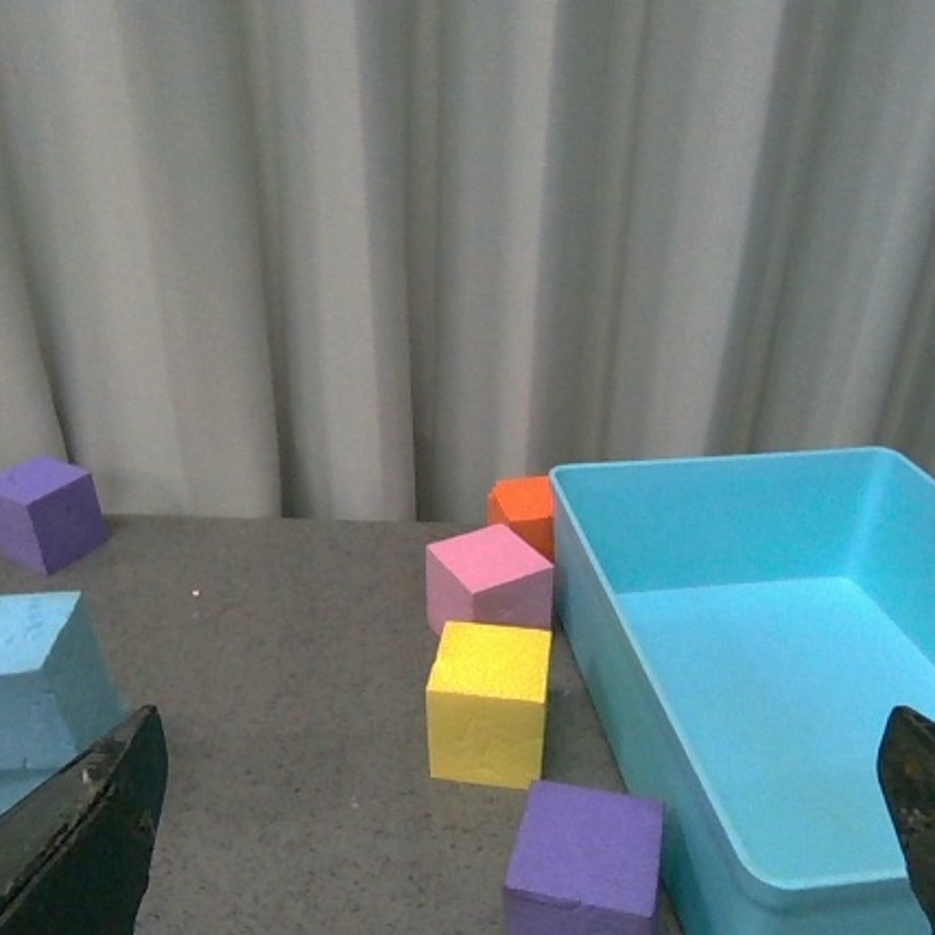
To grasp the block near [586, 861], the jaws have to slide right.
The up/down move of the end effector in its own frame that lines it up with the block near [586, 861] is 21.5 centimeters down.
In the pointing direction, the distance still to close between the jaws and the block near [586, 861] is 15.8 centimeters.
